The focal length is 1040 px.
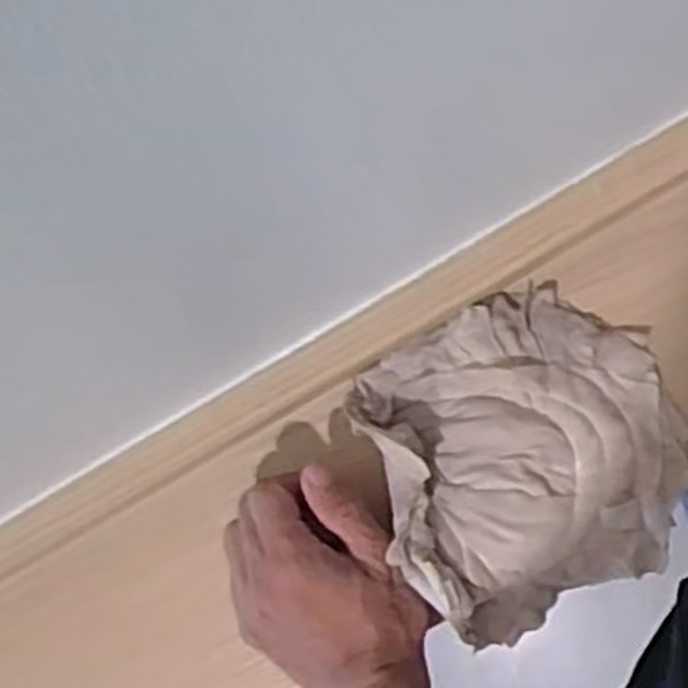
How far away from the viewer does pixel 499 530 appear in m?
0.516

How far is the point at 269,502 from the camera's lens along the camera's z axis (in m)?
0.533

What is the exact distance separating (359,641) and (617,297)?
22.2 cm

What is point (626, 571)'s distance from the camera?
53.5cm

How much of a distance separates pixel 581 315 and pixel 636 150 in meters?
0.095

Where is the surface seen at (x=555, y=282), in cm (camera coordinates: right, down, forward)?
(11.0, -3.2, 53.6)

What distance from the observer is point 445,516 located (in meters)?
0.536

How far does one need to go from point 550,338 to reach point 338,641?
18.9cm

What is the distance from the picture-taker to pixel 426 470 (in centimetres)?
52.1

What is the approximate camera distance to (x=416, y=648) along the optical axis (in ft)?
1.731

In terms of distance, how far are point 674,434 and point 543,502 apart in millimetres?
78

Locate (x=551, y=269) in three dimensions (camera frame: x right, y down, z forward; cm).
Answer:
(11.0, -3.9, 54.3)

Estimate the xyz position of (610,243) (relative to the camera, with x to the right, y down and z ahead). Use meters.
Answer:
(0.138, -0.052, 0.532)

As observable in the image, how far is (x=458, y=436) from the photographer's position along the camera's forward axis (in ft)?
1.769

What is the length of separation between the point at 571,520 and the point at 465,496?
0.057 metres

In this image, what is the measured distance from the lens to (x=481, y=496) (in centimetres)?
52.4

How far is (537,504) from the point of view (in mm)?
519
